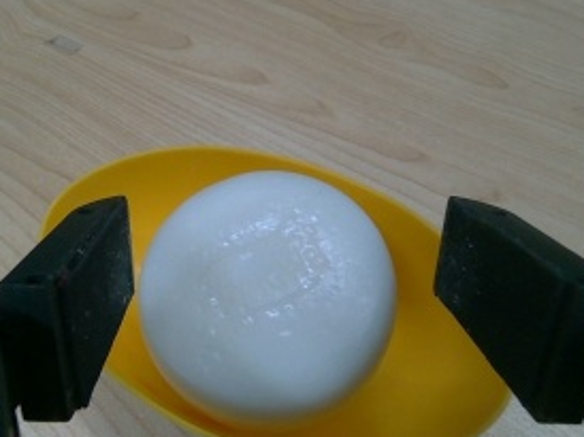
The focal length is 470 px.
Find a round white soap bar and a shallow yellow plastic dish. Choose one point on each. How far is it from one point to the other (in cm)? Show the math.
Round white soap bar: at (267, 273), depth ≈ 11.1 cm
Shallow yellow plastic dish: at (431, 399), depth ≈ 11.2 cm
Difference across the image ≈ 5.0 cm
Depth difference = 11.2 - 11.1 = 0.1 cm
Total distance = √(difference across the image² + depth difference²) = √(5.0² + 0.1²) = 5.0 cm
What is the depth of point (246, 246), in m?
0.115
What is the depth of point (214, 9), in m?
0.258
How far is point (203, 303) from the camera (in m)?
0.109
